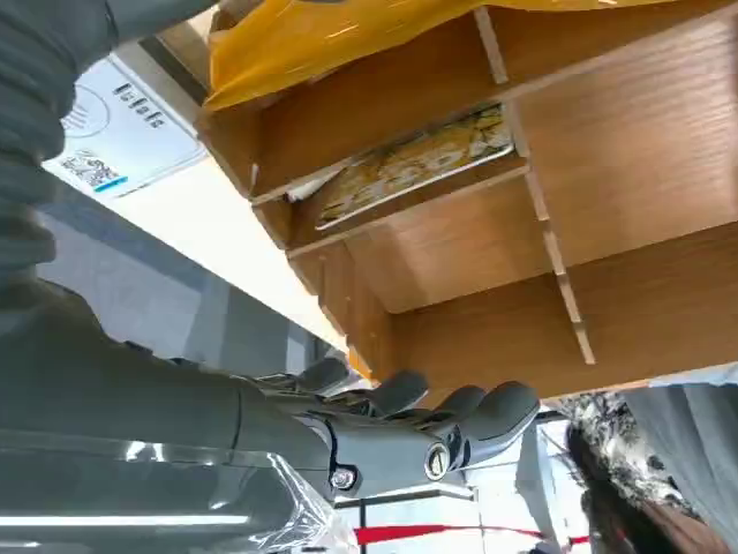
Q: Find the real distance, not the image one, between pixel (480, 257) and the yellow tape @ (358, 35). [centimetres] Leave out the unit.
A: 12.3
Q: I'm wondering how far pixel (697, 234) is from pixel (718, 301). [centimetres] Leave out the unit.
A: 3.4
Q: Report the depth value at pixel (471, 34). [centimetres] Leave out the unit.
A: 16.7
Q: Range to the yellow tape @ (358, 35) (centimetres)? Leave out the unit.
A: 15.3
